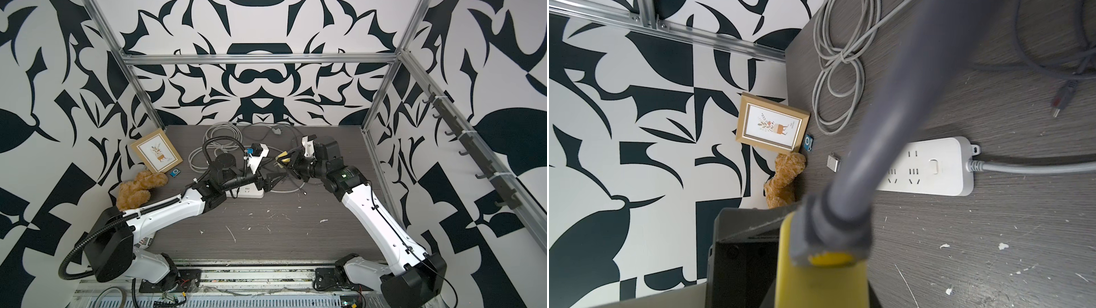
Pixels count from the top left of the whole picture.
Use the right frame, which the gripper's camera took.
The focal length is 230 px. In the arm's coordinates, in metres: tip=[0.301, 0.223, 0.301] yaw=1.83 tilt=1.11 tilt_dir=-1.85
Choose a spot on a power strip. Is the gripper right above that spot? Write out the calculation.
Power strip: at (933, 165)
Where the gripper would land: (1065, 214)
Gap right in the picture ≈ -0.122 m
Gap up in the picture ≈ 0.043 m
Picture right, in the arm's axes = (cos(yaw), sin(yaw)) = (cos(1.83), sin(1.83)) = (-0.256, 0.967)
Picture up, in the arm's axes = (-sin(yaw), cos(yaw)) = (-0.967, -0.256)
Move = gap right × picture right + gap up × picture up = -0.122 × (-0.256, 0.967) + 0.043 × (-0.967, -0.256) = (-0.010, -0.129) m
New position = tip + move = (0.301, 0.223) + (-0.010, -0.129) = (0.291, 0.094) m
Length of the move = √((-0.010)² + (-0.129)²) = 0.129 m
Lined up (within 0.02 m)? 0.129 ≥ 0.02, so no
